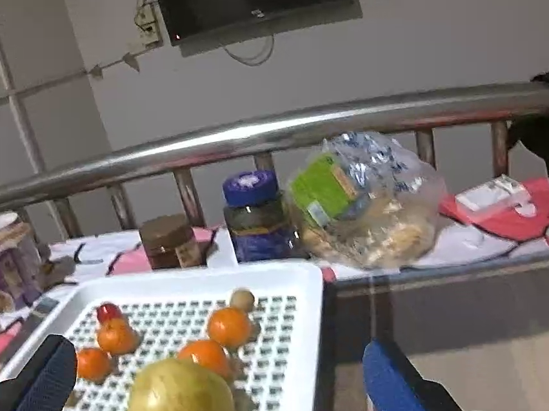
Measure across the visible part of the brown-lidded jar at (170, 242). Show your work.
Real span ≈ 6.7 cm
Edge pixels: (145, 249), (194, 237)
Apparent span = √((194 - 145)² + (249 - 237)²) = 50 px
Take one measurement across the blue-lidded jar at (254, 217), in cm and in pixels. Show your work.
Real span ≈ 6.8 cm
Edge pixels: (227, 226), (284, 208)
Apparent span = √((284 - 227)² + (226 - 208)²) = 60 px
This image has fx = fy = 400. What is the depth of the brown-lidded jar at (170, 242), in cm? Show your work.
Distance from the camera = focal length × real span / apparent span = 400 × 6.7 / 50 = 53.6 cm
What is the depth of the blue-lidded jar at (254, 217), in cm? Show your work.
Distance from the camera = focal length × real span / apparent span = 400 × 6.8 / 60 = 45.3 cm
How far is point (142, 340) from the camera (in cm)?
40.8
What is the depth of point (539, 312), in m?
0.273
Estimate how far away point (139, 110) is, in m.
1.781
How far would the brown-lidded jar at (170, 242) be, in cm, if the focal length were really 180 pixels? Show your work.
Distance from the camera = focal length × real span / apparent span = 180 × 6.7 / 50 = 24.1 cm
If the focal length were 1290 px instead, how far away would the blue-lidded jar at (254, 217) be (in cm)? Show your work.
Distance from the camera = focal length × real span / apparent span = 1290 × 6.8 / 60 = 146.2 cm
